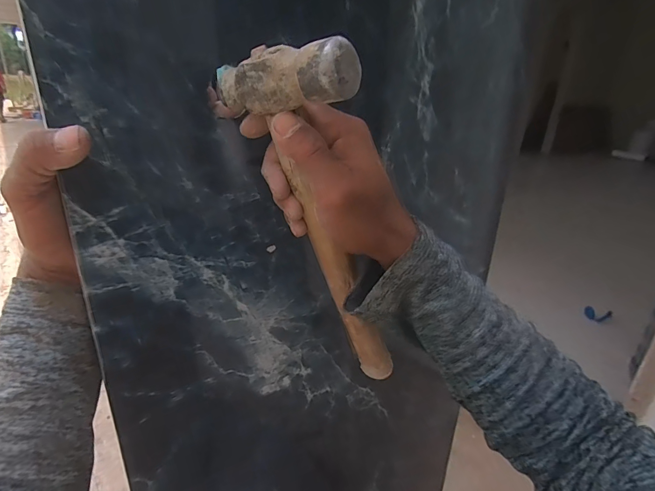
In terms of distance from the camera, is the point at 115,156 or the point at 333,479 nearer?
the point at 115,156

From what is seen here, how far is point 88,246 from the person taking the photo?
0.748ft

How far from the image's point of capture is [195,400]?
32.3 cm

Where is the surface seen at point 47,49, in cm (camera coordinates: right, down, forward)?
(-15.2, -10.6, 18.7)

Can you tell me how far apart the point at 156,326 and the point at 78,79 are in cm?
17.7

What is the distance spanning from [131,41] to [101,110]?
46 mm

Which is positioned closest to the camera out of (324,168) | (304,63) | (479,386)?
(304,63)

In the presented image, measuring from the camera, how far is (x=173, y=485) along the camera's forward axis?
1.104 feet

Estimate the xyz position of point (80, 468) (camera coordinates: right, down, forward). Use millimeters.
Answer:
(-168, 152, 237)

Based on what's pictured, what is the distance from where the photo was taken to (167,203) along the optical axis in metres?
0.256

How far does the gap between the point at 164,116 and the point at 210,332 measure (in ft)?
0.584

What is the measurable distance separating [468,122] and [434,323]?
32.0cm

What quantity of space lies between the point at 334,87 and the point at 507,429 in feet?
0.929

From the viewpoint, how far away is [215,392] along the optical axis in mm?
336

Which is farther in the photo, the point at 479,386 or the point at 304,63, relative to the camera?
the point at 479,386

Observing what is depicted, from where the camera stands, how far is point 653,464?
25.7cm

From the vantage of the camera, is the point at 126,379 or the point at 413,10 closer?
the point at 126,379

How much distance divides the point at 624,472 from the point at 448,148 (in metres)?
0.350

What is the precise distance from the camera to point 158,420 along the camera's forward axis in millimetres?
302

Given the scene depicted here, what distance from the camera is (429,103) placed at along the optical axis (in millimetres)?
425

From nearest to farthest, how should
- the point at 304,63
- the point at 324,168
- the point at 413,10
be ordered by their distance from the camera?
the point at 304,63 → the point at 324,168 → the point at 413,10

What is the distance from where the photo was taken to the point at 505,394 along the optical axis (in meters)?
0.290

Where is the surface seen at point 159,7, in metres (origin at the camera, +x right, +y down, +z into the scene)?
(-0.104, -0.146, 0.219)
